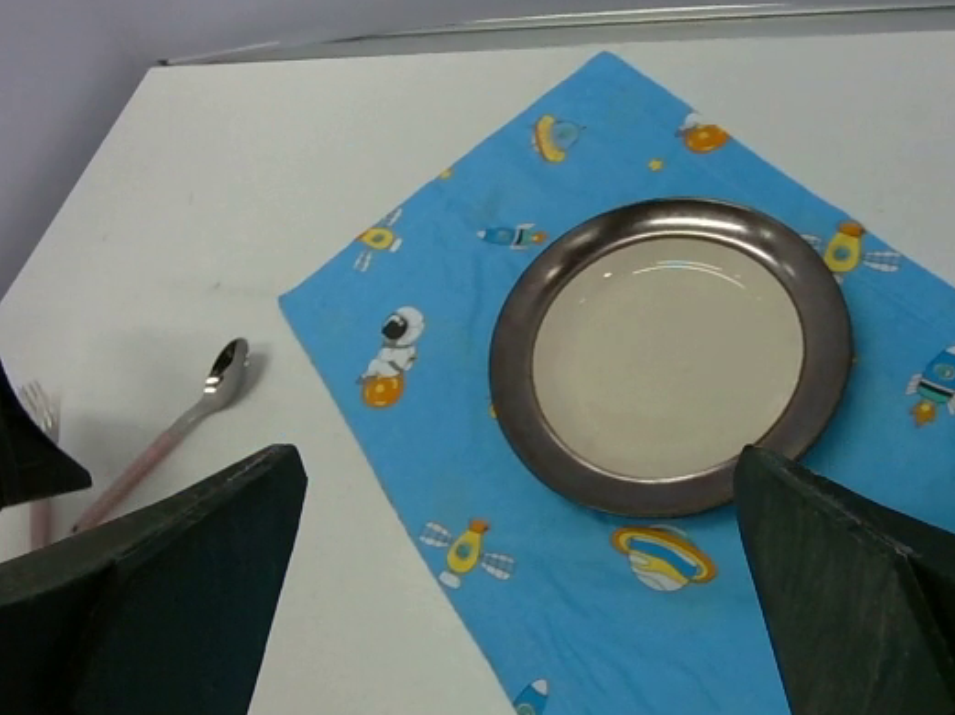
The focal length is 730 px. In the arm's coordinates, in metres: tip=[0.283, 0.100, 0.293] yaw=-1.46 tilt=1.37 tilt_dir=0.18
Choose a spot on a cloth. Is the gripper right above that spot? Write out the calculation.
Cloth: pixel (620, 629)
Where the gripper would land: (689, 643)
Gap right in the picture ≈ -0.037 m
Gap up in the picture ≈ 0.009 m
Picture right, in the arm's axes = (cos(yaw), sin(yaw)) = (cos(-1.46), sin(-1.46)) = (0.111, -0.994)
Picture up, in the arm's axes = (-sin(yaw), cos(yaw)) = (0.994, 0.111)
Move = gap right · picture right + gap up · picture up = -0.037 · (0.111, -0.994) + 0.009 · (0.994, 0.111) = (0.005, 0.038) m
Target = tip + move = (0.283, 0.100) + (0.005, 0.038) = (0.288, 0.138) m
Distance to move = √(0.005² + 0.038²) = 0.038 m
Lined up (within 0.02 m)? 0.038 ≥ 0.02, so no
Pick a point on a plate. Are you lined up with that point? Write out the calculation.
Plate: pixel (673, 336)
Where the gripper would land: (689, 643)
Gap right in the picture ≈ 0.011 m (as if seen from straight overhead; perspective puts the point's pixel left of the landing spot)
Gap up in the picture ≈ 0.185 m
Picture right, in the arm's axes = (cos(yaw), sin(yaw)) = (cos(-1.46), sin(-1.46)) = (0.111, -0.994)
Picture up, in the arm's axes = (-sin(yaw), cos(yaw)) = (0.994, 0.111)
Move = gap right · picture right + gap up · picture up = 0.011 · (0.111, -0.994) + 0.185 · (0.994, 0.111) = (0.185, 0.010) m
Target = tip + move = (0.283, 0.100) + (0.185, 0.010) = (0.468, 0.110) m
Distance to move = √(0.185² + 0.010²) = 0.185 m
Lined up (within 0.02 m)? 0.185 ≥ 0.02, so no
